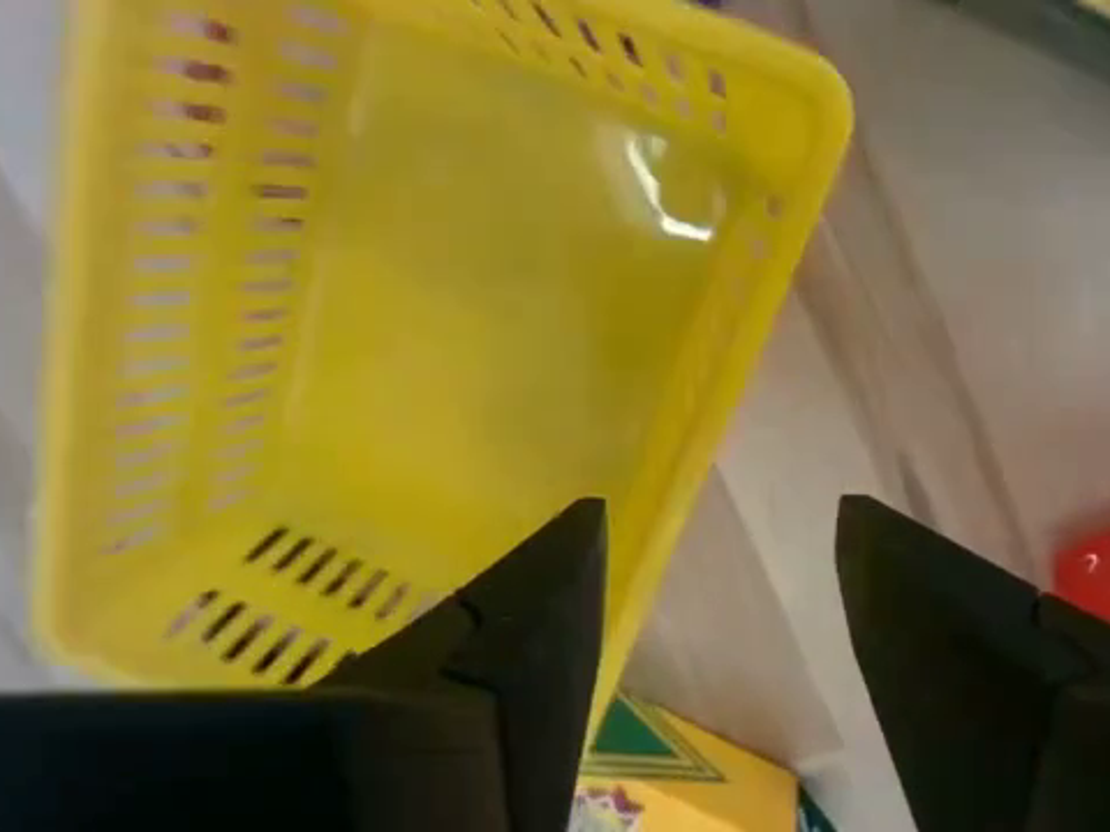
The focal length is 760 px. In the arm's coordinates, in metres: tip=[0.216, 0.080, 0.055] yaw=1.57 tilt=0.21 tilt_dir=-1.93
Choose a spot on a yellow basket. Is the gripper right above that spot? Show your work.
Yellow basket: pixel (435, 211)
Spot straight below the gripper: (771, 412)
Error right in the picture ≈ -0.076 m
Error up in the picture ≈ 0.045 m
Picture right, in the arm's axes = (cos(yaw), sin(yaw)) = (cos(1.57), sin(1.57)) = (0.001, 1.000)
Picture up, in the arm's axes = (-sin(yaw), cos(yaw)) = (-1.000, 0.001)
Move = error right × picture right + error up × picture up = -0.076 × (0.001, 1.000) + 0.045 × (-1.000, 0.001) = (-0.045, -0.076) m
New position = tip + move = (0.216, 0.080) + (-0.045, -0.076) = (0.171, 0.004) m
Length of the move = √((-0.045)² + (-0.076)²) = 0.088 m
Lined up (within 0.02 m)? 0.088 ≥ 0.02, so no
